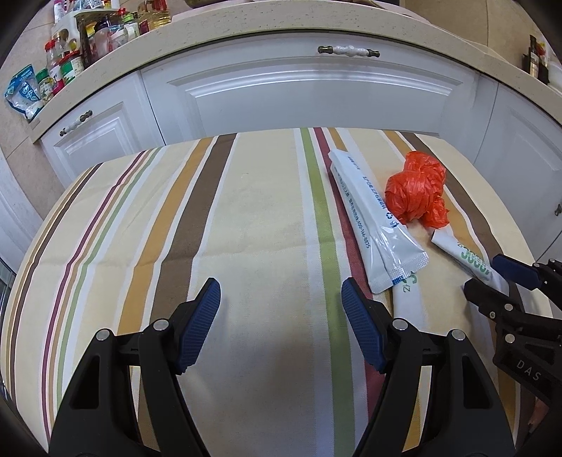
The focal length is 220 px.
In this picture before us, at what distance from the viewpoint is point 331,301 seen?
5.19 inches

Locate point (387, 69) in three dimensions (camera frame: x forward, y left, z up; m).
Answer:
(0.318, -0.216, 0.322)

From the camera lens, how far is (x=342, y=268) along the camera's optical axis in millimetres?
147

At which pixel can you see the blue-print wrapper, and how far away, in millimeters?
[369,218], 146 millimeters

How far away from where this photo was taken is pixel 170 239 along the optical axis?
17.9cm

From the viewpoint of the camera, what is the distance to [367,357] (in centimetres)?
7.2

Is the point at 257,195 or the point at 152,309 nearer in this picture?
the point at 152,309

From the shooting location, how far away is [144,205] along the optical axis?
21.6cm

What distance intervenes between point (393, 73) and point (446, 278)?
1.384 feet

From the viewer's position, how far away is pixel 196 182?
232 mm

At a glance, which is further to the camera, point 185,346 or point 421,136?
point 421,136

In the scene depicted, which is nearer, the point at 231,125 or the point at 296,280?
the point at 296,280

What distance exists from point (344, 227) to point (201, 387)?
6.17 inches

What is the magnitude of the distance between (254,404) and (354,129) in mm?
343

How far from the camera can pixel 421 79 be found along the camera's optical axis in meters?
0.326

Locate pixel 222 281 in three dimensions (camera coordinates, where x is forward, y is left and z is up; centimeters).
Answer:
(14.8, 4.3, -3.9)

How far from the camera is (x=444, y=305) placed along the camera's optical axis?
0.377 ft

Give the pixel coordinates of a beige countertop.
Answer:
[281, 21]

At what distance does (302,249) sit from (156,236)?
0.138 m
